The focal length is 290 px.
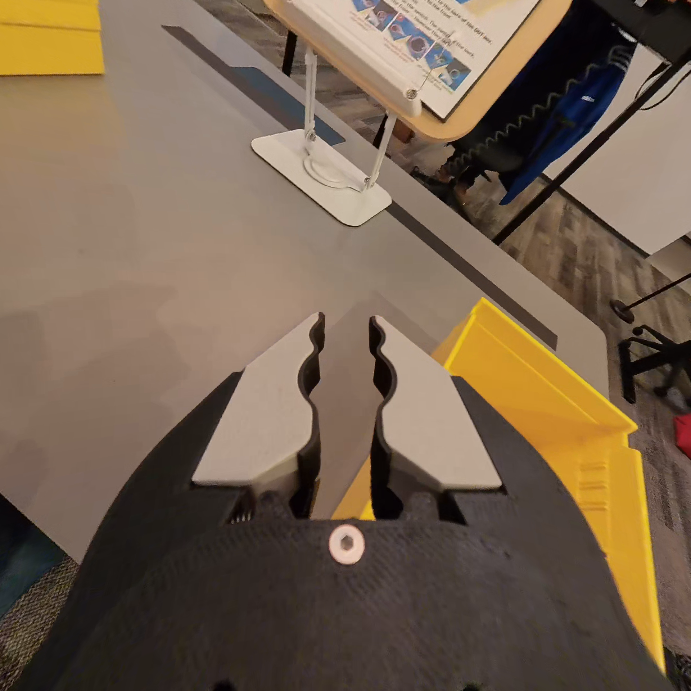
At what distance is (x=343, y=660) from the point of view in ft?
0.126

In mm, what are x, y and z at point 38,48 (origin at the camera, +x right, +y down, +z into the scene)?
(-376, -363, 355)

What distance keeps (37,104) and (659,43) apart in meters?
1.798

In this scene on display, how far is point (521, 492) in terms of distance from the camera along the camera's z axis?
0.062m

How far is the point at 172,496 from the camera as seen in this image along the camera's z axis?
0.060 m

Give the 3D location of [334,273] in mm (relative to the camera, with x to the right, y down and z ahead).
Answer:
(-15, -100, 400)

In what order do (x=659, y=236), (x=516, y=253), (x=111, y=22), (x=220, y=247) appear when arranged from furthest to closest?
(x=659, y=236), (x=516, y=253), (x=111, y=22), (x=220, y=247)

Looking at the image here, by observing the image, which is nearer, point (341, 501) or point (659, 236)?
point (341, 501)

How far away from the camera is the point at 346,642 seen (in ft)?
0.130

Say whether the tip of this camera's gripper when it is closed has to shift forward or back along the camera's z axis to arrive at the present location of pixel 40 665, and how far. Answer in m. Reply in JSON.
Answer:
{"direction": "back", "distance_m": 0.112}

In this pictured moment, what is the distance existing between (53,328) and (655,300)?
4.514 meters

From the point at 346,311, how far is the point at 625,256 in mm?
4588

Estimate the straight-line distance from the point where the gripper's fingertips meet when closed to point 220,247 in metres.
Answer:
0.266

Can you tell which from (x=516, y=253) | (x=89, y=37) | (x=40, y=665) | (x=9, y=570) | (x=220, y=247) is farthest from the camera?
(x=516, y=253)

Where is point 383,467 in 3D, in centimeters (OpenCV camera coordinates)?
(1.0, 3.1, 7.4)

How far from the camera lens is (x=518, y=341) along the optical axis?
0.322 meters

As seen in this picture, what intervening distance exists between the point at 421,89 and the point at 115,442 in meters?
0.481

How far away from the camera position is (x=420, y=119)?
36.1cm

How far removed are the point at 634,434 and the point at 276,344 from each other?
7.846 feet

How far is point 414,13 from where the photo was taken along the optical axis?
1.147 feet

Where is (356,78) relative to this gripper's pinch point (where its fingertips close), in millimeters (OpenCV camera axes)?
(13, -321, 212)

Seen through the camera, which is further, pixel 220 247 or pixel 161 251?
pixel 220 247

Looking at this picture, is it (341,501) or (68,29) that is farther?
(68,29)

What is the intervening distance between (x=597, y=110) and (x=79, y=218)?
7.495ft

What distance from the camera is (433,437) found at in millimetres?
74

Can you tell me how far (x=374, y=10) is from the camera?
0.353m

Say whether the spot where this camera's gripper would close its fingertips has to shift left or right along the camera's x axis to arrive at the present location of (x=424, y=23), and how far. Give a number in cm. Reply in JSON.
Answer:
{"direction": "right", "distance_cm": 9.4}
